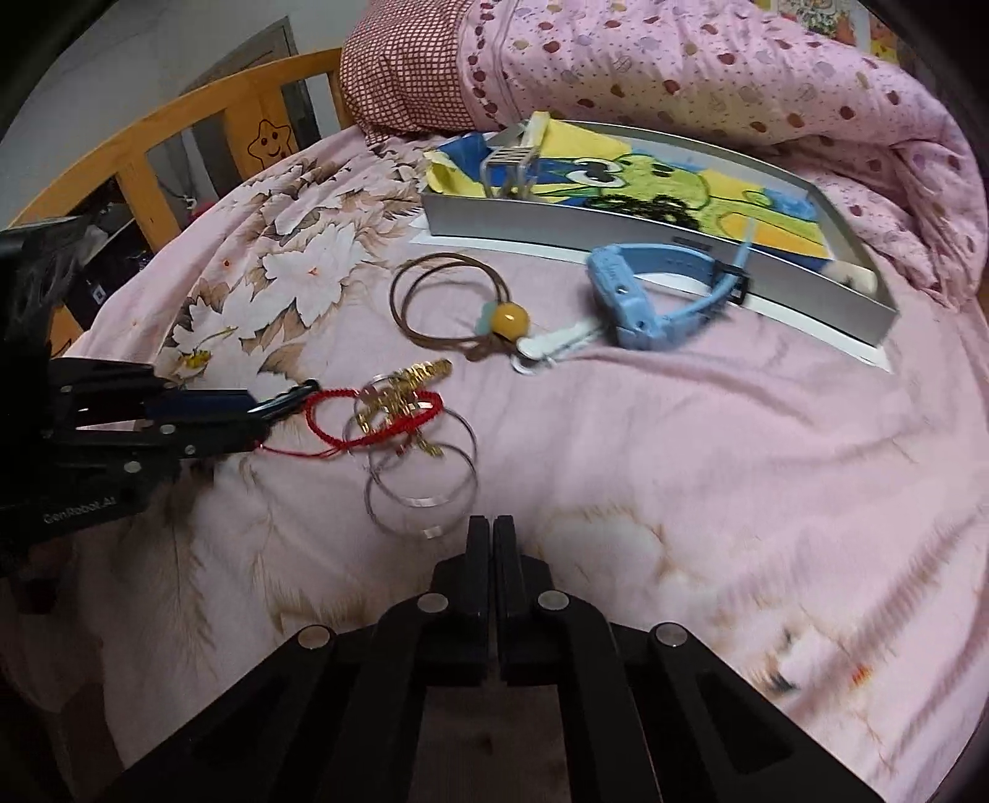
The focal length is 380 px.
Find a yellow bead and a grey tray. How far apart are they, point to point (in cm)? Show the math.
Yellow bead: at (510, 322), depth ≈ 16.3 cm
Grey tray: at (784, 283), depth ≈ 16.2 cm
Gap in the image plane ≈ 17.1 cm
Depth gap = 16.3 - 16.2 = 0.1 cm
Total distance = sqrt(gap in the image plane^2 + depth gap^2) = sqrt(17.1^2 + 0.1^2) = 17.1 cm
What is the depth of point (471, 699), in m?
0.093
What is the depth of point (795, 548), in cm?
10.3
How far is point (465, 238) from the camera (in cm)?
24.2
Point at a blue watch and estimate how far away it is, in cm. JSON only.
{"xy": [612, 266], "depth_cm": 15.3}
